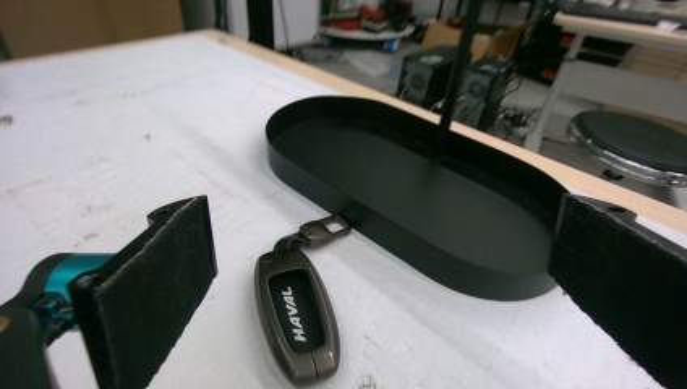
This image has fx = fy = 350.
> The tray at (420, 201) or the surface at (529, 96), farther from camera? Format: JSON
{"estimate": "surface at (529, 96)"}
> Does the camera see the fob at a greater distance than the surface at (235, 242)? Format: JSON
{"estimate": false}
> In terms of distance from the camera, does the surface at (584, 29) exceed the surface at (302, 52)? Format: JSON
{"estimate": false}
> In three-dimensional space, how far apart are the surface at (273, 326) and the surface at (425, 154) in m? Format: JSON
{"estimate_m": 0.249}
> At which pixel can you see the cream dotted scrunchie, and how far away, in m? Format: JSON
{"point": null, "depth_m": null}
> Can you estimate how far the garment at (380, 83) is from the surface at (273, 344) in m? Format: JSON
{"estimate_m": null}
